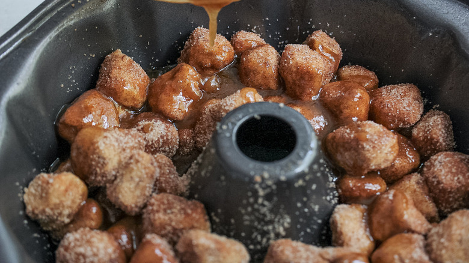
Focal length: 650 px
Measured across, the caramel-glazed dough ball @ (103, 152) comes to 0.037 metres.
